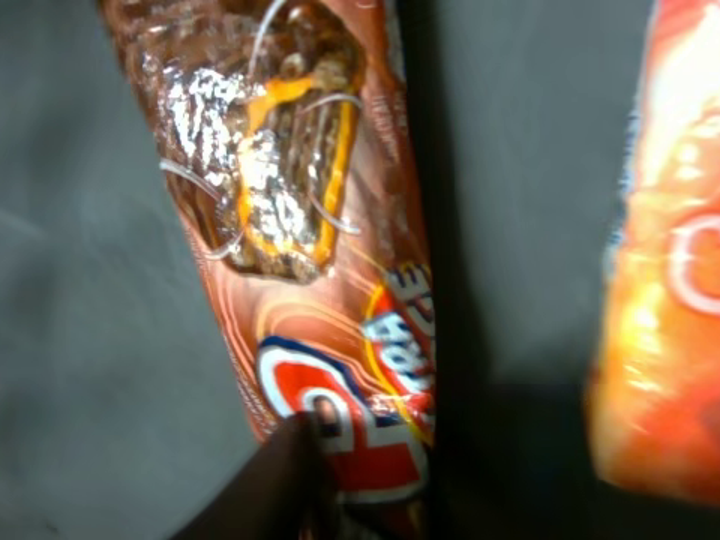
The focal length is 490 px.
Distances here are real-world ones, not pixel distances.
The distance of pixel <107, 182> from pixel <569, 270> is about 9.5 cm.
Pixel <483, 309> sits 8.5 cm from the camera.
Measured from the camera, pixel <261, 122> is 7.4 cm away.
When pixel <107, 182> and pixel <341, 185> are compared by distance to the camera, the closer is pixel <341, 185>.
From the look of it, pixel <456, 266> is 8.5 cm from the camera.
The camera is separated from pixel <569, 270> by 8.0 cm.
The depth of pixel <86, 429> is 12.2 cm.
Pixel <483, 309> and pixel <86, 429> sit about 10.3 cm from each other.
